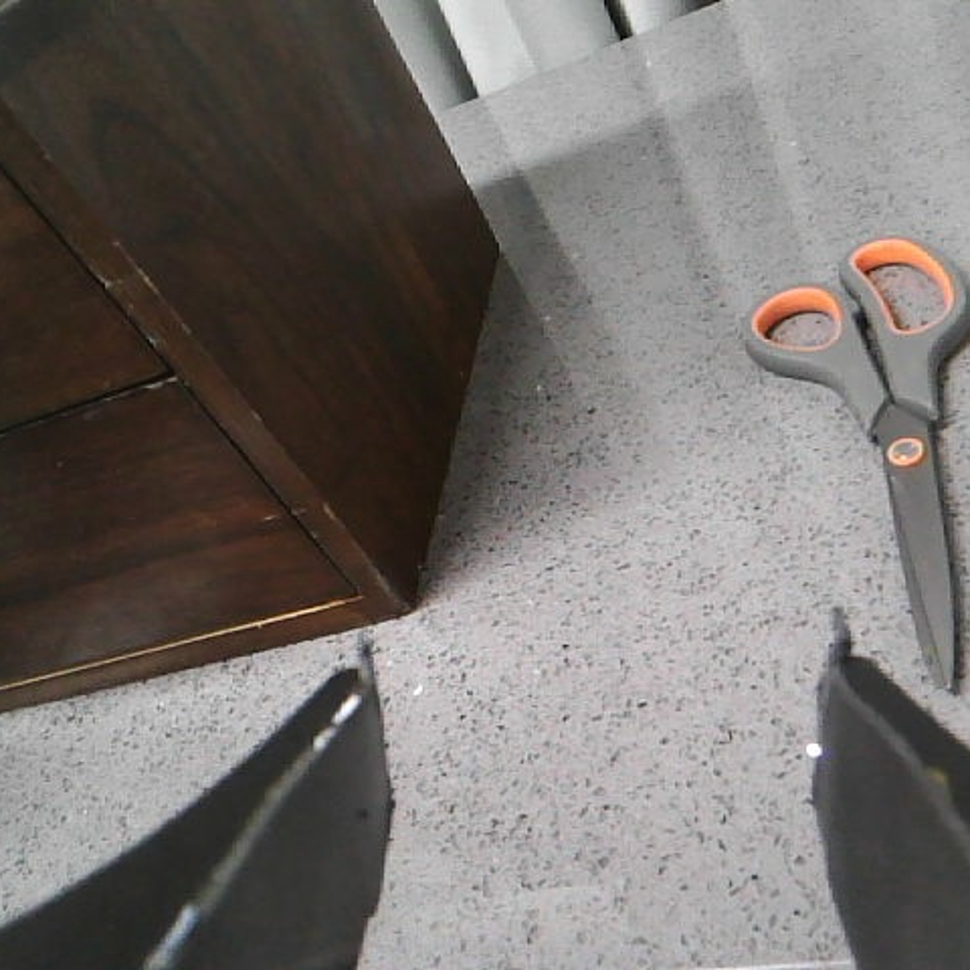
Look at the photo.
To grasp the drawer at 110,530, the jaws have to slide left.
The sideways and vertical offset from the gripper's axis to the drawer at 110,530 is 156 mm left and 63 mm down.
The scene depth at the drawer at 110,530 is 325 mm.
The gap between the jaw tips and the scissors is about 247 mm.
